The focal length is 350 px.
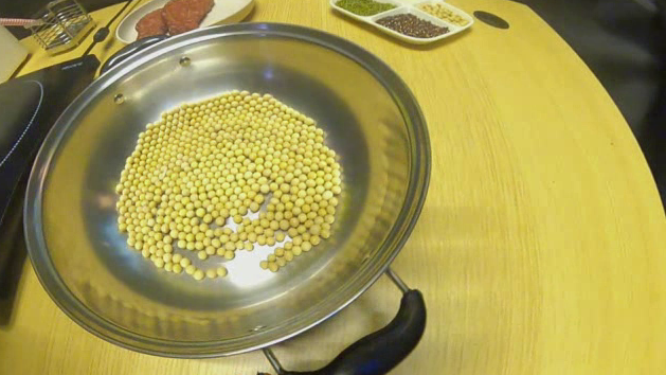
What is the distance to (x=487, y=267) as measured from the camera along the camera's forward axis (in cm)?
22.6

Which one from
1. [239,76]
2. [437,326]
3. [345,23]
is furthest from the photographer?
[345,23]

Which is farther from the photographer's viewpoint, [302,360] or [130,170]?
[130,170]

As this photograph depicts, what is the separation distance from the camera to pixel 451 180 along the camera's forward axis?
10.51 inches

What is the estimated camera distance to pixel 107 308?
147 mm

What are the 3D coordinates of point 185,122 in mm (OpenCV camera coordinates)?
(-117, -65, 258)

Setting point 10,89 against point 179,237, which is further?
point 10,89

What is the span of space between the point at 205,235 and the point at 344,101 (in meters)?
0.146

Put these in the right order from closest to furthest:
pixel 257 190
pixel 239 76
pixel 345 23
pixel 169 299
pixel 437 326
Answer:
1. pixel 169 299
2. pixel 437 326
3. pixel 257 190
4. pixel 239 76
5. pixel 345 23

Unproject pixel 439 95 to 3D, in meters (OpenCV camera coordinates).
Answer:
(0.111, -0.105, 0.322)

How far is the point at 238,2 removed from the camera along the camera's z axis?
0.436 meters

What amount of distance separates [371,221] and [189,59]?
20.9 centimetres

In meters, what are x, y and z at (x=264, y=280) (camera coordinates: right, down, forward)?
(-0.041, 0.065, 0.200)

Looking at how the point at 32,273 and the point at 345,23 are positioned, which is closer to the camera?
the point at 32,273

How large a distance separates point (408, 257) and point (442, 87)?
0.208 meters

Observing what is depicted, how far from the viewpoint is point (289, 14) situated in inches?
16.65

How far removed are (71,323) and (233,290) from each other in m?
0.149

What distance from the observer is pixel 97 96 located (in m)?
0.219

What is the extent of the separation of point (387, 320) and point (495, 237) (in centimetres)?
11.1

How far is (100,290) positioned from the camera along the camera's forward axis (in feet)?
0.515

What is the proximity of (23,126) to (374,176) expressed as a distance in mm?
344

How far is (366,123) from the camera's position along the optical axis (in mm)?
229

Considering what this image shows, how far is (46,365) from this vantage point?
0.163 m
